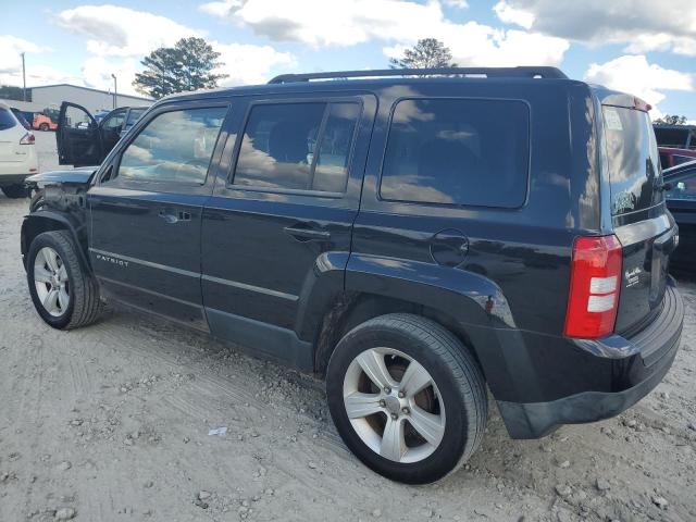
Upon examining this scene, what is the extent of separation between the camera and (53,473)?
2.52m

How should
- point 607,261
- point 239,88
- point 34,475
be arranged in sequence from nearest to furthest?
point 607,261
point 34,475
point 239,88

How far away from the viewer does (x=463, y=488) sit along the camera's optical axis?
255cm

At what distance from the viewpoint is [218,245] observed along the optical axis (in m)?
3.08

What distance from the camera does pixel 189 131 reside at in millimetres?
3385

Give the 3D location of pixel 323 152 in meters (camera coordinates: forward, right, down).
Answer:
(2.76, -0.13, -0.56)

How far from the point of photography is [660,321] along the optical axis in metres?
2.54

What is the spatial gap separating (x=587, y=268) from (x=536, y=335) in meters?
0.33

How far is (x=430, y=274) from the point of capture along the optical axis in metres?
2.33

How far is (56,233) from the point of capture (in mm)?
4117

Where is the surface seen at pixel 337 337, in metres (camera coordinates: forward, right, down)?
(2.87, -0.06, 0.41)

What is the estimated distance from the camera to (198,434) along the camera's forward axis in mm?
2900

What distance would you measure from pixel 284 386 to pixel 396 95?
77.0 inches

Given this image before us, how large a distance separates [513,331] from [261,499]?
4.43ft

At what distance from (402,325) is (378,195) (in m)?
0.63

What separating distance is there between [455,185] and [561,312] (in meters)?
0.70

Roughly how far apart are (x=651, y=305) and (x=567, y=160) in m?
0.91

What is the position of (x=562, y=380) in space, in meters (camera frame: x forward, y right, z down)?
(2.15, 0.86, 0.48)

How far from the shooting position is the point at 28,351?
151 inches

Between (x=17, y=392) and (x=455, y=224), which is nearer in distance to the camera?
(x=455, y=224)

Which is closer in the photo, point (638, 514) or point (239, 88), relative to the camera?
point (638, 514)

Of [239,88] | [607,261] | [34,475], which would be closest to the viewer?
[607,261]

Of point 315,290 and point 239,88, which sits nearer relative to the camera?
point 315,290
